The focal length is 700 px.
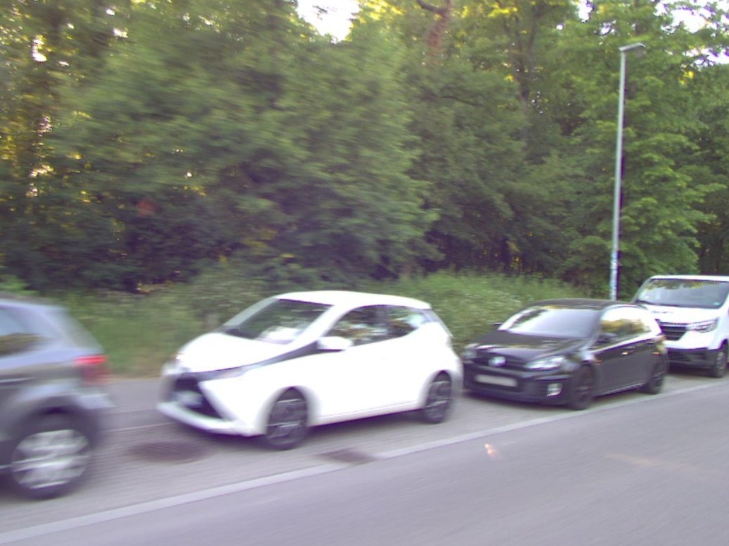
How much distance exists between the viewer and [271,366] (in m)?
6.66

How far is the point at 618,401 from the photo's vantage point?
10.5 meters

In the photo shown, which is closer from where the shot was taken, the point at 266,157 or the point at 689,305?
the point at 266,157

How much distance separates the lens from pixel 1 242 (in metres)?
17.3

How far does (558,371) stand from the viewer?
9605mm

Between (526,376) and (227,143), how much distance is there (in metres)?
6.02

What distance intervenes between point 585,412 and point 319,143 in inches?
239

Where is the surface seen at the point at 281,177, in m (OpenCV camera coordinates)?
(-1.41, -1.54, 11.65)

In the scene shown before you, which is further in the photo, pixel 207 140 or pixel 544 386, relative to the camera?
pixel 207 140

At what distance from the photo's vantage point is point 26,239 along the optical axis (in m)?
19.2

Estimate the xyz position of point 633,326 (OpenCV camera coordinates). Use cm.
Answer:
(401, 79, 1124)

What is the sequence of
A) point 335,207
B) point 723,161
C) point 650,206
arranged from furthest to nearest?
point 723,161
point 650,206
point 335,207

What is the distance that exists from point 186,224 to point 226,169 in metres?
9.68

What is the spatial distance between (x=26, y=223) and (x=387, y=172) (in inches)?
428

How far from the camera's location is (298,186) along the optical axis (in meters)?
12.2

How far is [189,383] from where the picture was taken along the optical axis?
271 inches

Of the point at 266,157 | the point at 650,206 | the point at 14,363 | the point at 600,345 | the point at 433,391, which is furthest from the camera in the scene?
the point at 650,206

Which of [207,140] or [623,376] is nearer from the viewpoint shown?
[623,376]

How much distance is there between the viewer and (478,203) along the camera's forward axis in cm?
2364

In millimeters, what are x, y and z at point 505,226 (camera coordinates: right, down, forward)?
(5428, -1760, 28625)

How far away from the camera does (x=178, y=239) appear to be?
20275mm

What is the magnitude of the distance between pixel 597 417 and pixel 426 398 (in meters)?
2.30

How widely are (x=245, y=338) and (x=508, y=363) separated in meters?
4.20
